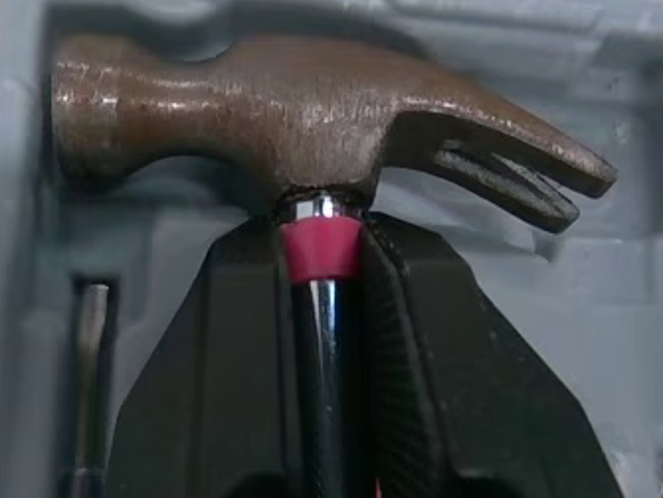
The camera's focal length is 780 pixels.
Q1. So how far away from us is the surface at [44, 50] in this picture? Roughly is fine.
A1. 11 centimeters

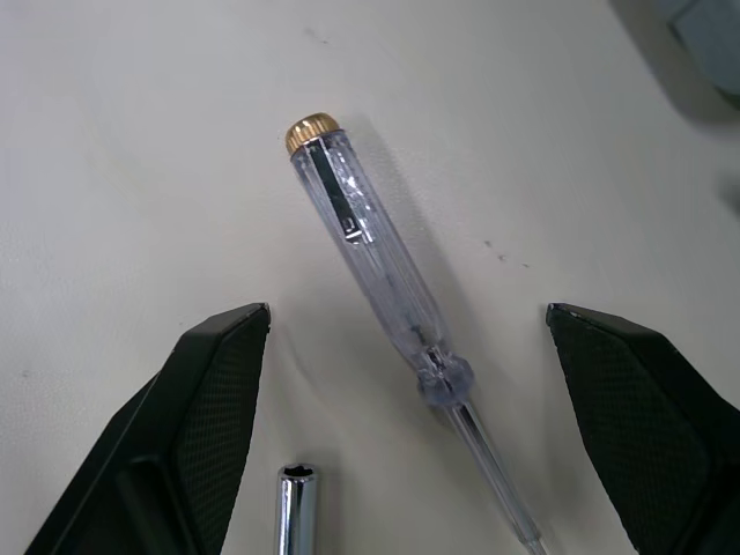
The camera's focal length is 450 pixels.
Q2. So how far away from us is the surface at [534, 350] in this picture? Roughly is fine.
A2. 10 centimeters

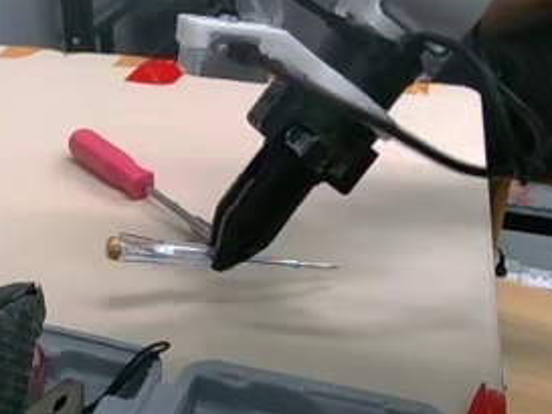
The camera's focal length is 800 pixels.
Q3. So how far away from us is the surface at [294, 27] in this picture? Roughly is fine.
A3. 39 centimeters

